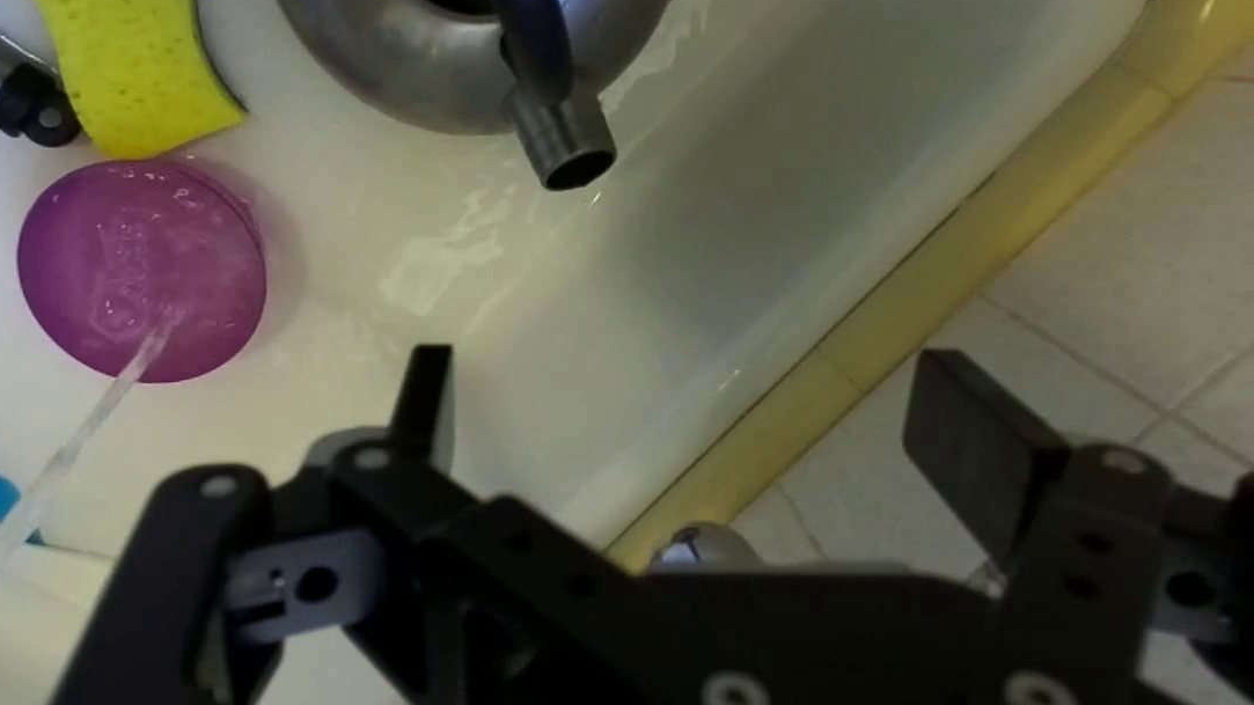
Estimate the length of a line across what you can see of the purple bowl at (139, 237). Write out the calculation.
Real span ≈ 11.9 cm
Edges: (19, 272), (265, 272)
Apparent span = 265 − 19 = 246 px
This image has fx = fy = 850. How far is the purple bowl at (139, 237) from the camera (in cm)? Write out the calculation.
Depth = focal length × real span ÷ apparent span = 850 × 11.9 ÷ 246 = 41.1 cm
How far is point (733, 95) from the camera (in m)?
0.452
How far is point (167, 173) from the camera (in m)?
0.408
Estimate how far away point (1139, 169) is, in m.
0.304
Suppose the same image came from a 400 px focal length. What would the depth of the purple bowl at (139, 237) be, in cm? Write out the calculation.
Depth = focal length × real span ÷ apparent span = 400 × 11.9 ÷ 246 = 19.3 cm
